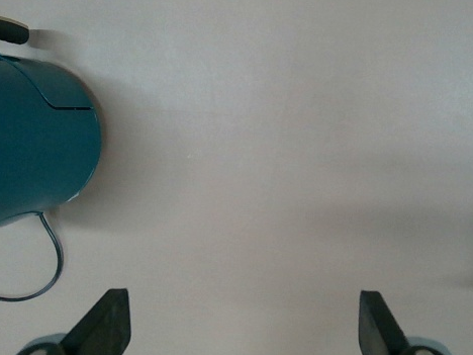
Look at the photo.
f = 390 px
[request] Where does the dark teal cylinder seen at (13,148) sit laterally compared with the fingertips?
[reply] Approximately 26 centimetres to the left.
[request] how far forward along the tool axis is the dark teal cylinder seen at (13,148) relative to the finger tips
[reply] About 25 centimetres, forward only.
